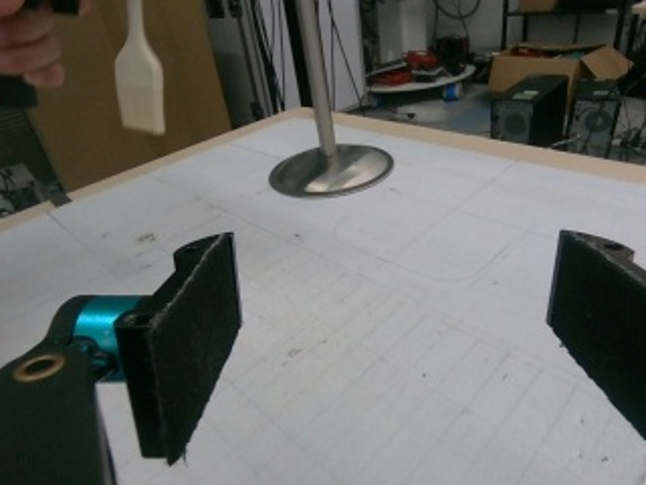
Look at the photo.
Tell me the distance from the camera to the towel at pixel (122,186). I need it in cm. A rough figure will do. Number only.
not visible
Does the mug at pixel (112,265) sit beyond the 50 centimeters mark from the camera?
not in view
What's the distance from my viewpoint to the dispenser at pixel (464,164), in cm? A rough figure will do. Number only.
dispenser not found
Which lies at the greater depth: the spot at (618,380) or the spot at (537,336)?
spot at (537,336)
